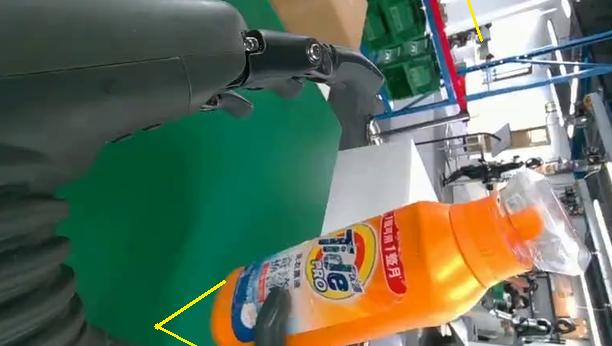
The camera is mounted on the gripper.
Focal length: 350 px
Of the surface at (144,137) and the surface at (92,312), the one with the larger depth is the surface at (144,137).
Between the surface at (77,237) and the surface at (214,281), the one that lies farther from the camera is the surface at (214,281).
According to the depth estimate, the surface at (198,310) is forty-one centimetres from the camera.
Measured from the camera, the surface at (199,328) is forty centimetres away.
